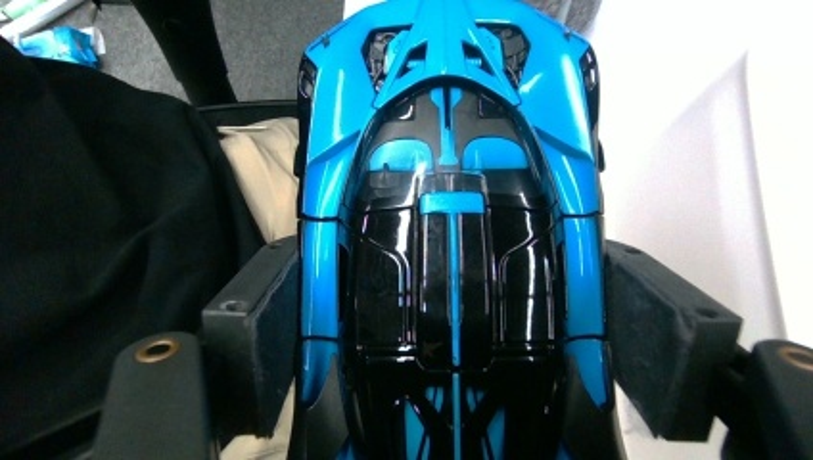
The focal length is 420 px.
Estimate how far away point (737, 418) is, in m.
0.06
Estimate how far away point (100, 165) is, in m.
0.30
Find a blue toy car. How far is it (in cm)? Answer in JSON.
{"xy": [449, 161], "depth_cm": 8.4}
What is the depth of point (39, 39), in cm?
102.3
